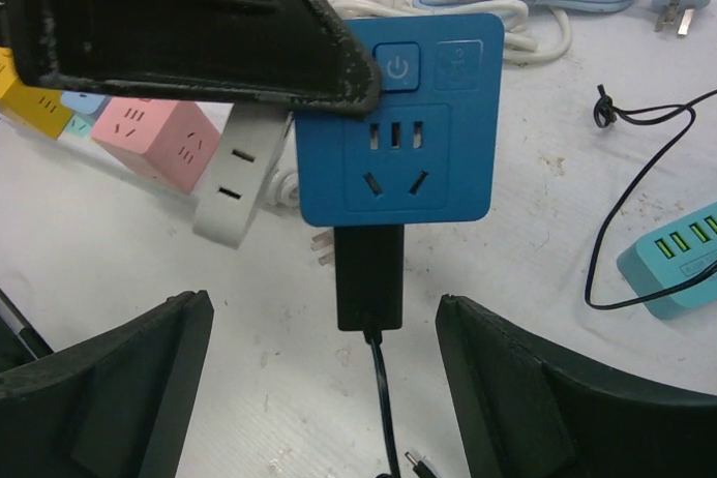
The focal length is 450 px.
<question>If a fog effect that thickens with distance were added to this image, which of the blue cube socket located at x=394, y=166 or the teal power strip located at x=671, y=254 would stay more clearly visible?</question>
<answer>The blue cube socket.</answer>
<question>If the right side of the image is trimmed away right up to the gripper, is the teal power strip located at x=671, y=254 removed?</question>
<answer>Yes.</answer>
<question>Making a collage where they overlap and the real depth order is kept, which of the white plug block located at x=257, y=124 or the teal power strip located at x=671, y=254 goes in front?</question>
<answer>The white plug block.</answer>
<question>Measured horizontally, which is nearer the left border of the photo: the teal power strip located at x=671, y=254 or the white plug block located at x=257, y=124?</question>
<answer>The white plug block.</answer>
